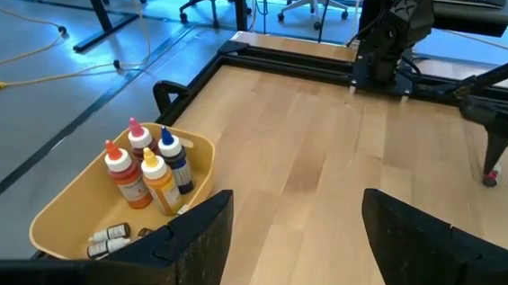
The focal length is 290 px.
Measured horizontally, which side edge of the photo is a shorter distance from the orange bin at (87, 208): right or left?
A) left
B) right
A) left
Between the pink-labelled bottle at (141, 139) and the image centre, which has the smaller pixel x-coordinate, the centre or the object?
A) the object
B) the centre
A) the object
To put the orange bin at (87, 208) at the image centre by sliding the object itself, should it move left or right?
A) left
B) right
B) right
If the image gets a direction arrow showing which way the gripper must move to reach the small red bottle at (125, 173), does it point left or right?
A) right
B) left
B) left
